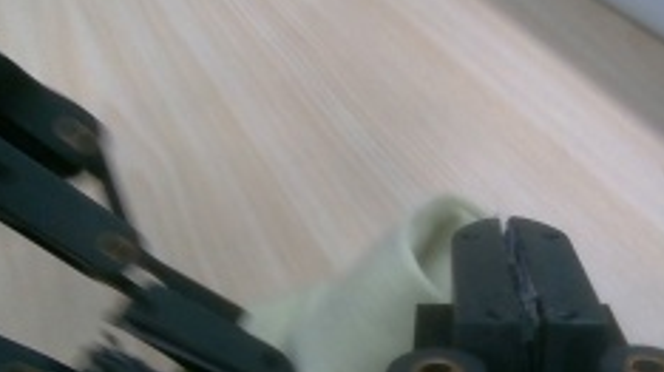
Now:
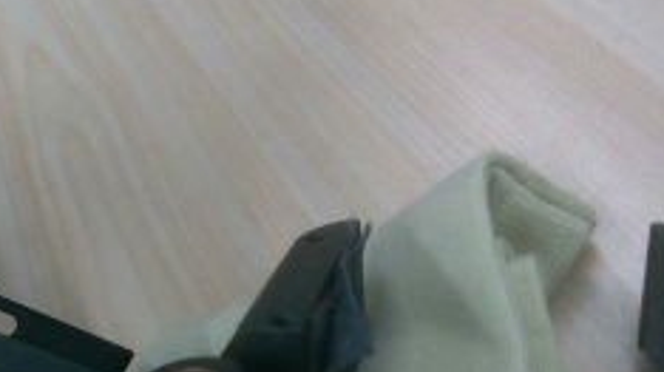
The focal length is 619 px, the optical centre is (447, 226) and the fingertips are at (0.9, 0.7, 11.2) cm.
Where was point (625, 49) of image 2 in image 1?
[582, 156]
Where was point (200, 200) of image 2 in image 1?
[237, 236]
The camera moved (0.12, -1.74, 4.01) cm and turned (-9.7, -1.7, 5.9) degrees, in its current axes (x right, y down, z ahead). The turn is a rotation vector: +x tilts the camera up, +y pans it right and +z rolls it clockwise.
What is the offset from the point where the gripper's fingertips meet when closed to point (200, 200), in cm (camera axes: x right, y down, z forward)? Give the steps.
Match in image 1: (237, 236)
Lens distortion: small
Corrected for the turn = (237, 236) rotated by (9.7, 1.7, -5.9) degrees = (252, 152)
Parallax in x = 252 - 200 = 52 px
Pixels from centre = 252 - 447 = -195 px
Depth = (focal length * move right - pixels from centre * move ahead) / parallax = (619 * 0.12 - (-195) * 4.01) / 52 = (74.28 - (-781.95)) / 52 = 856.23 / 52 = 16.5 cm
Right of the camera = (x - centre x) * depth / focal length = (200 - 447) * 16.5 / 619 = -6.6 cm
Down from the camera = (y - centre y) * depth / focal length = (200 - 226) * 16.5 / 619 = -0.7 cm
Offset = (right, down, depth) - fingertips = (-6.6, -0.7, 16.5) - (0.9, 0.7, 11.2) = (-7.5, -1.4, 5.3) cm
Between the fingers? no
